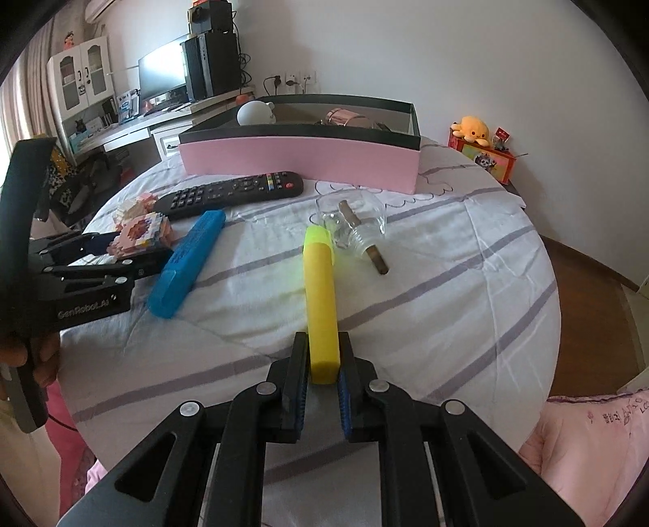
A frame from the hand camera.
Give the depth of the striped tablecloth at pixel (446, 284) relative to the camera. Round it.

Looks like 6 in.

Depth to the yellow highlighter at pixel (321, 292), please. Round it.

About 4 in from the camera.

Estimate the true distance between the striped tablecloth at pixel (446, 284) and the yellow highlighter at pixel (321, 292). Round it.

It's about 3 in.

